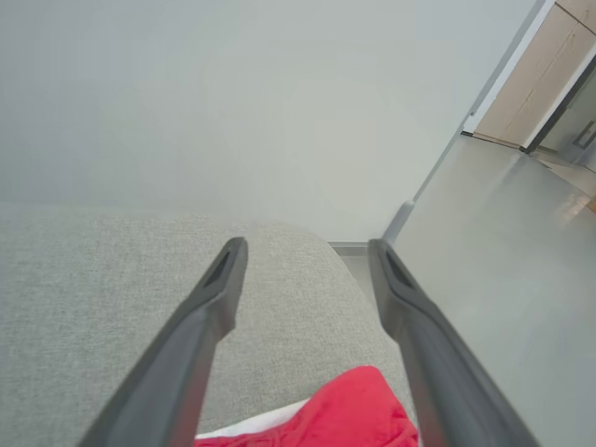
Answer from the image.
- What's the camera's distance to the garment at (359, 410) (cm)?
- It's roughly 18.4 cm from the lens.
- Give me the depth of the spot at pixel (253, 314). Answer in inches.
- 9.9 in, roughly.
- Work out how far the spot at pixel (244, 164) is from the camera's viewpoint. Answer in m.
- I'd estimate 0.614 m.
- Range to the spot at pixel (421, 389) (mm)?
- I'd say 66 mm.
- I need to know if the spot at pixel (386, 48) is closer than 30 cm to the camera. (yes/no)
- No
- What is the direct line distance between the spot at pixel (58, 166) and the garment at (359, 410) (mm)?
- Straight line: 586 mm.
